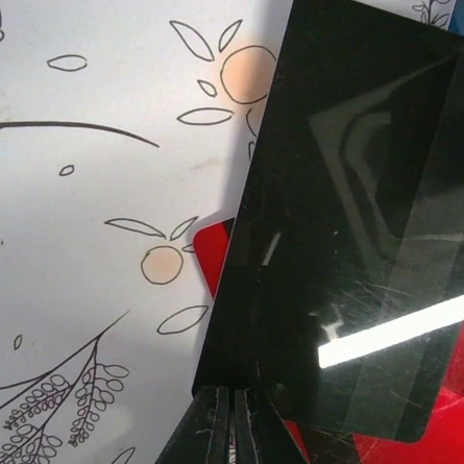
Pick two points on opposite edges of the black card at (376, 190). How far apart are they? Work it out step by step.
True span ≈ 8.5 cm
Opposite edges: (310, 423), (423, 25)
Span in the image = √((423 − 310)² + (423 − 25)²) = 414 px
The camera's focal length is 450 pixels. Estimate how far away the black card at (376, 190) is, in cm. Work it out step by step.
Depth = focal length × true span ÷ span in the image = 450 × 8.5 ÷ 414 = 9.2 cm
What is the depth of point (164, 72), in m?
0.088
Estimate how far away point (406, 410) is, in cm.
10.0
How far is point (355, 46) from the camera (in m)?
0.086
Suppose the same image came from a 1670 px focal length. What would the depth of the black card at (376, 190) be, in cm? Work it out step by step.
Depth = focal length × true span ÷ span in the image = 1670 × 8.5 ÷ 414 = 34.3 cm
